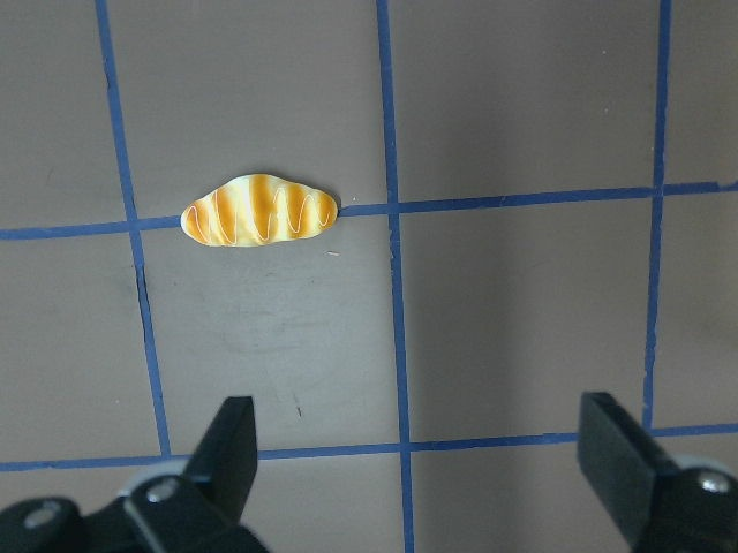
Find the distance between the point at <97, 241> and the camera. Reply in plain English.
From where the picture was taken, the point at <97, 241> is about 49.9 cm away.
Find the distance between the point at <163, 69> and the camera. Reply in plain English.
From where the picture was taken, the point at <163, 69> is about 46.9 cm away.
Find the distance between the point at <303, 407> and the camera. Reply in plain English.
From where the picture was taken, the point at <303, 407> is about 53.3 cm away.
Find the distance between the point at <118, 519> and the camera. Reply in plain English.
From where the picture was taken, the point at <118, 519> is about 9.7 cm away.
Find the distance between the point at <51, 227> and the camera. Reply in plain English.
From where the picture was taken, the point at <51, 227> is about 49.7 cm away.
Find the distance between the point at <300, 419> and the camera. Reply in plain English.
From where the picture was taken, the point at <300, 419> is about 53.6 cm away.
